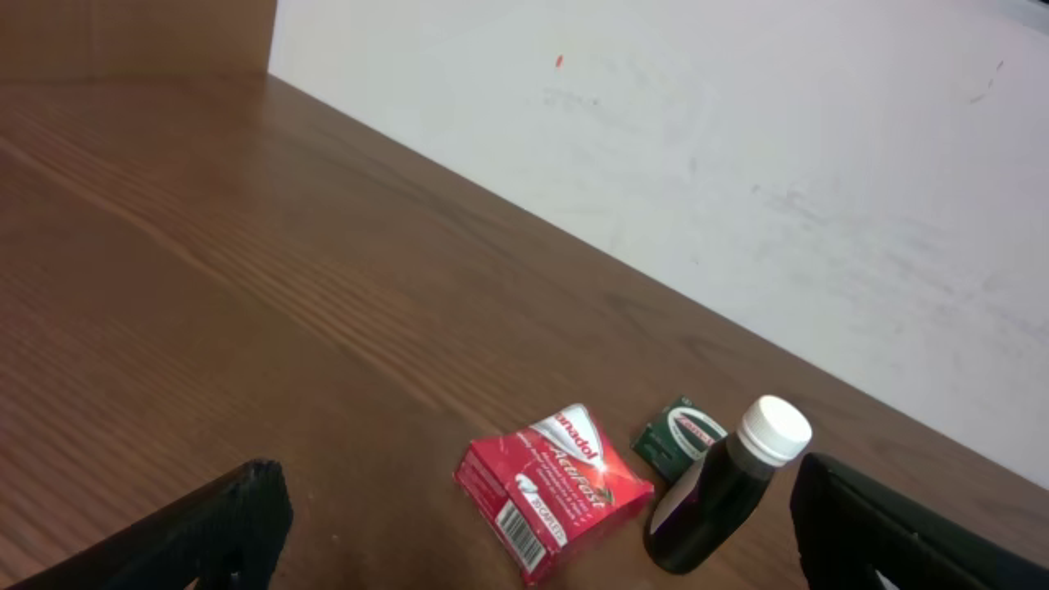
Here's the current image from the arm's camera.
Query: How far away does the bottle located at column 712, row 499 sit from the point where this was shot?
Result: 10.8 inches.
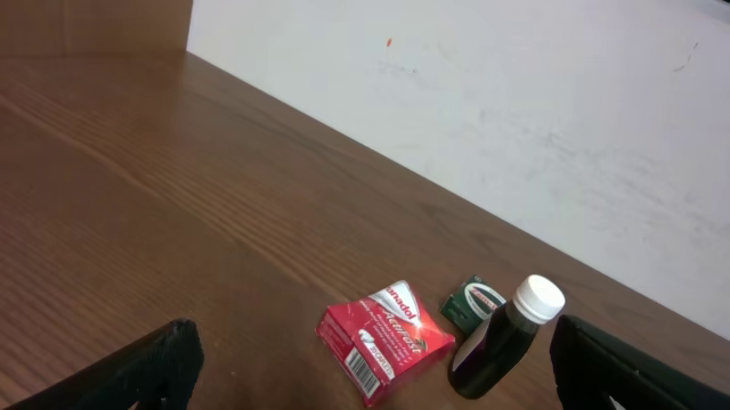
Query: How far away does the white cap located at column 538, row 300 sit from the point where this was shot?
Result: 10.1 inches.
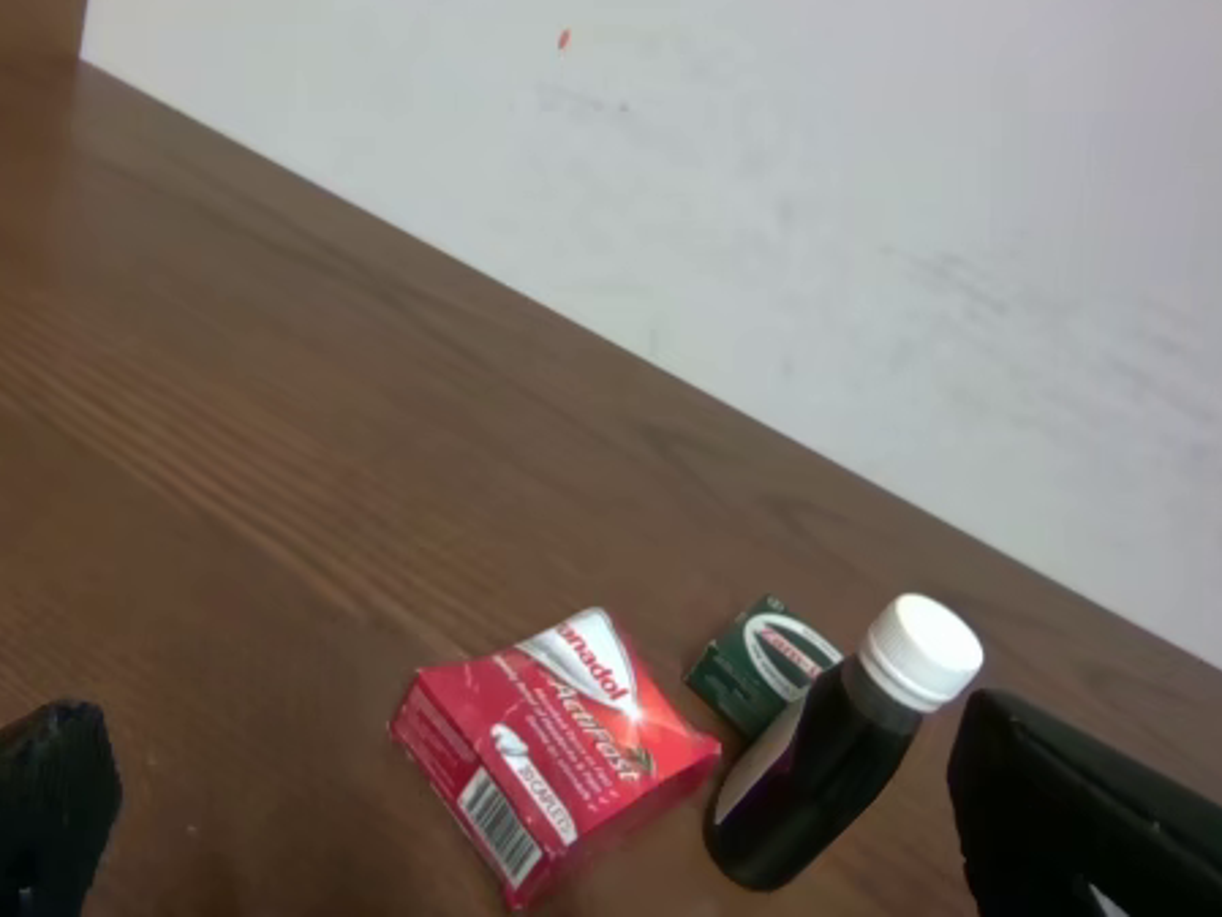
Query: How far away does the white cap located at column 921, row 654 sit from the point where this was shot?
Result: 10.1 inches.
